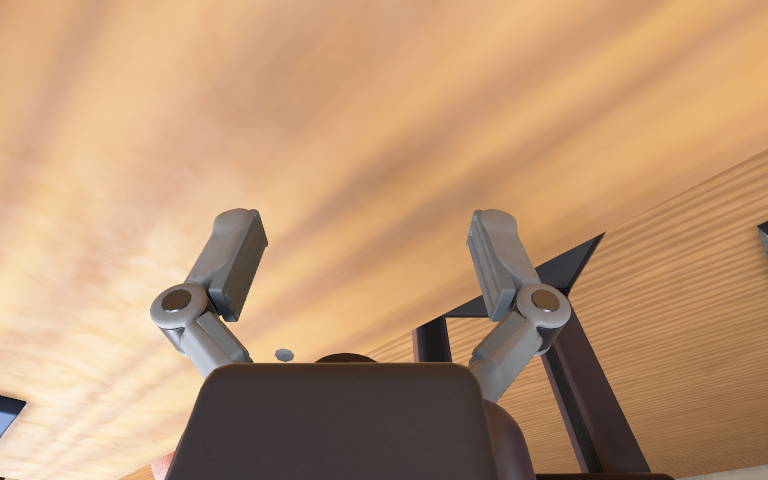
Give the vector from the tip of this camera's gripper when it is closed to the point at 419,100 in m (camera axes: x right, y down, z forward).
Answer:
(0.020, -0.051, 0.019)

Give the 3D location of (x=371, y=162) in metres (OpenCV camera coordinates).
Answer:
(-0.006, -0.035, 0.158)

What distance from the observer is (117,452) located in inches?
17.89

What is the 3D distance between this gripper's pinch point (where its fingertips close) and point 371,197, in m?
0.05

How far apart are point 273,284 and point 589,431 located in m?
0.81

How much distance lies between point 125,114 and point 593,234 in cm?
23.0

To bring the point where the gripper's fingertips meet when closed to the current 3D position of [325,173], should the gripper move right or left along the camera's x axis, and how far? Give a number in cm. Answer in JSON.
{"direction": "left", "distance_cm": 2.1}

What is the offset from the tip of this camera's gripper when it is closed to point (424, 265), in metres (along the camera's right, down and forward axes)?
(0.030, 0.020, 0.087)

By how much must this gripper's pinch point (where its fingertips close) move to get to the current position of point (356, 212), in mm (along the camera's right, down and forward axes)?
(-8, -9, 59)

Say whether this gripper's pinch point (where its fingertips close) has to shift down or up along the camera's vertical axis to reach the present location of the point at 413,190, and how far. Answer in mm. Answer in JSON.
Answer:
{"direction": "up", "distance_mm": 19}

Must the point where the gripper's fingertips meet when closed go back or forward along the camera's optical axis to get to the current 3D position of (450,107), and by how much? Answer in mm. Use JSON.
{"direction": "forward", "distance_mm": 21}

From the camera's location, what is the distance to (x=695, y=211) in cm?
113.7

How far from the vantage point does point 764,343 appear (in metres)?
1.73

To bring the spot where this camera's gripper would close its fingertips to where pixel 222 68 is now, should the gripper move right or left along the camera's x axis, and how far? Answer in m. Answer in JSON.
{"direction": "left", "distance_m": 0.055}

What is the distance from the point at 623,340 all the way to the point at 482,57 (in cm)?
201.1

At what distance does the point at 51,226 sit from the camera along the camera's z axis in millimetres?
184

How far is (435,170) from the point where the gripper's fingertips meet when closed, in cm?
5.8

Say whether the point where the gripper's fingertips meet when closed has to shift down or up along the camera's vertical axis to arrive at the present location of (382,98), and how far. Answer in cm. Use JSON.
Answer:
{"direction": "up", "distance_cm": 5.1}

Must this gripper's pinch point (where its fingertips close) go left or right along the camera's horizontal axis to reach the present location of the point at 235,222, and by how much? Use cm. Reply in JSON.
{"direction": "left", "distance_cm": 4.0}

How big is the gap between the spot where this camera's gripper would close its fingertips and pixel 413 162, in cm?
5.3
